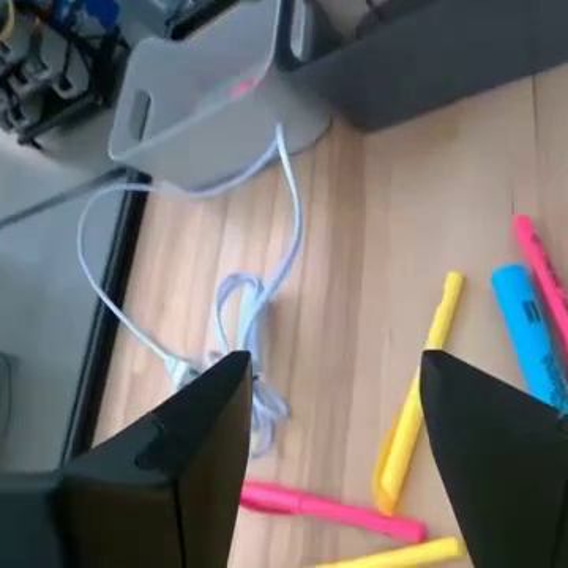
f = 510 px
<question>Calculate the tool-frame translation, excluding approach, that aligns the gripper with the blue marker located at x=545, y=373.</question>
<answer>right: 0.104 m, down: 0.061 m</answer>
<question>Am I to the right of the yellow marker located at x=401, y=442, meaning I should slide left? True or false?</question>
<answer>false</answer>
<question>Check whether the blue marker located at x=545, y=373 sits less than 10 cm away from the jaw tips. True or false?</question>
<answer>false</answer>
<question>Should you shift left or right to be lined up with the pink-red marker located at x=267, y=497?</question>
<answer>left</answer>
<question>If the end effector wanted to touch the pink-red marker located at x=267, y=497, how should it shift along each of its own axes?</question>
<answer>left: 0.027 m, down: 0.174 m, forward: 0.156 m</answer>
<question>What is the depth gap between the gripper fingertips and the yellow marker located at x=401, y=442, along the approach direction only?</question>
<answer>0.132 m</answer>
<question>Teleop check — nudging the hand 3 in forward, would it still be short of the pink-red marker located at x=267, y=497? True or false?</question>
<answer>true</answer>
